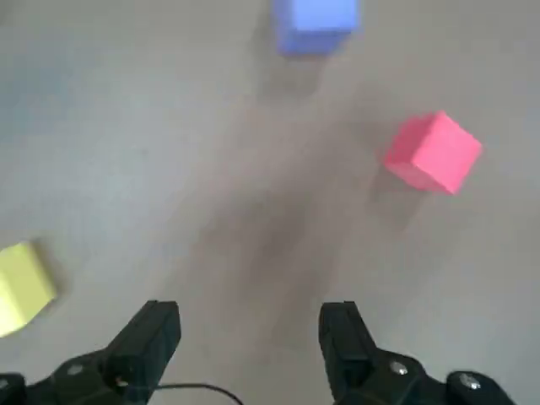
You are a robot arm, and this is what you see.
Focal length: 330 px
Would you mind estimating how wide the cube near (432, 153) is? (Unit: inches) 3.3
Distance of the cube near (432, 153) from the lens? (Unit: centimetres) 32.4
